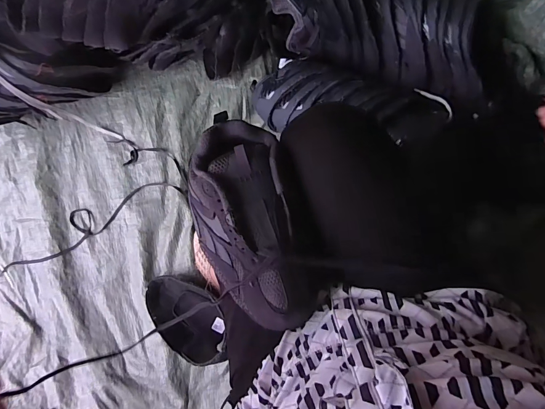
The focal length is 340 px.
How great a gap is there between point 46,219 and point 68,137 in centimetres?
20.4

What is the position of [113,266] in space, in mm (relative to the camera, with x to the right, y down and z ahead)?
(-379, 146, 798)

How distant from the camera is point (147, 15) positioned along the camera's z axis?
0.508m

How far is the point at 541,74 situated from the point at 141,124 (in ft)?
2.790

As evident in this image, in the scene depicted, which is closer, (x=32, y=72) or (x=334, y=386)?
(x=334, y=386)

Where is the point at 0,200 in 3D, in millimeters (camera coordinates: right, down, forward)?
(-680, -10, 826)

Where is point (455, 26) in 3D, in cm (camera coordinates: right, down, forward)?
(31.1, -30.5, 60.5)

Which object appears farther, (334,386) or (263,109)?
(263,109)

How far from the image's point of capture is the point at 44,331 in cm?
80.7

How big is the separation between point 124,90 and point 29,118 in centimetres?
23.8

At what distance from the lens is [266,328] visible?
1.235ft

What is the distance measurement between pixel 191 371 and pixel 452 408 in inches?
26.99

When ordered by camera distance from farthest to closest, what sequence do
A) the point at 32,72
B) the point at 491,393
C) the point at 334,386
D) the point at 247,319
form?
the point at 32,72
the point at 247,319
the point at 334,386
the point at 491,393

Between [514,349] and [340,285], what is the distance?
168 millimetres

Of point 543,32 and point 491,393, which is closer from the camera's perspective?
point 491,393

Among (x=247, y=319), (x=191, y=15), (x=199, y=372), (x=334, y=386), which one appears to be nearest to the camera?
(x=334, y=386)

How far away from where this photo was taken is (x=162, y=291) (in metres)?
0.776

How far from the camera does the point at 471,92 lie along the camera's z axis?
65.1 centimetres

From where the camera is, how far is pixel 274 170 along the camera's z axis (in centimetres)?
36.3

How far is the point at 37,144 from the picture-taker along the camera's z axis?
80.1cm

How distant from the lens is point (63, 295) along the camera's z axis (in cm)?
78.9

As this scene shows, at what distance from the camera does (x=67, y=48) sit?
64.1 centimetres

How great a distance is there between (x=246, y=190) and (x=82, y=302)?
65.3 centimetres
